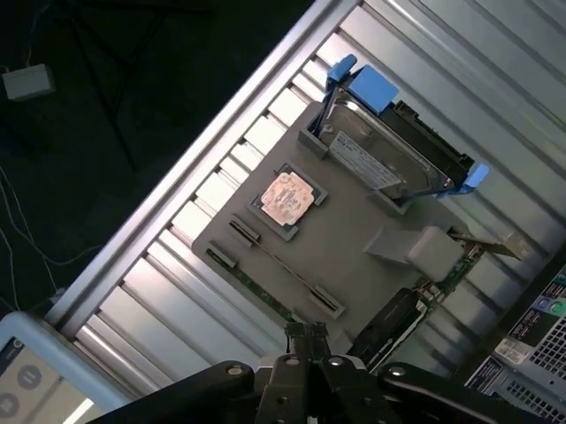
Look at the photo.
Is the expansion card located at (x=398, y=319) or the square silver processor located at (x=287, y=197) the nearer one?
the expansion card
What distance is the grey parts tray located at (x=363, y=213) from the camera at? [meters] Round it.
approximately 0.36 m
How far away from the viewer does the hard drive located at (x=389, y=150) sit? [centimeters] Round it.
approximately 24 cm
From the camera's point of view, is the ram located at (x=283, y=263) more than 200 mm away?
yes
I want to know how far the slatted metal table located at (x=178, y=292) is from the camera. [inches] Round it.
approximately 15 in
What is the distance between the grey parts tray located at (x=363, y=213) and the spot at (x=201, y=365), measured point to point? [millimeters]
approximately 235 mm
